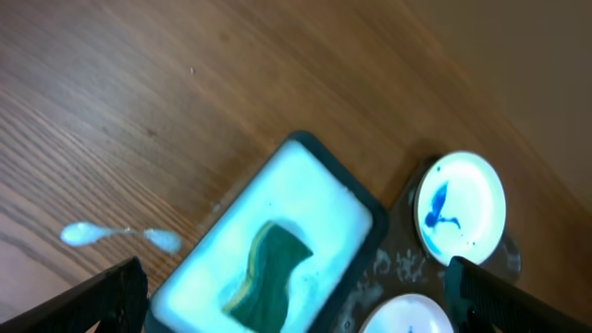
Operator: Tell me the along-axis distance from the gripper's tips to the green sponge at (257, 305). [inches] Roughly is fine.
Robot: 7
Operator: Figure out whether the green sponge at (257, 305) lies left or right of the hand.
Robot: left
